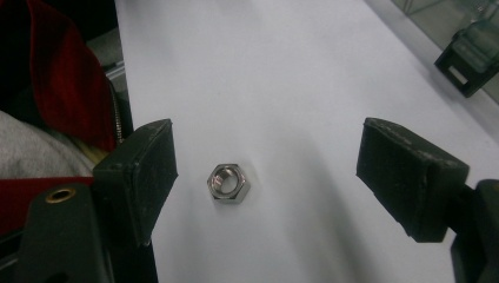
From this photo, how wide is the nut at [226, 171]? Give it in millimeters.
22 mm
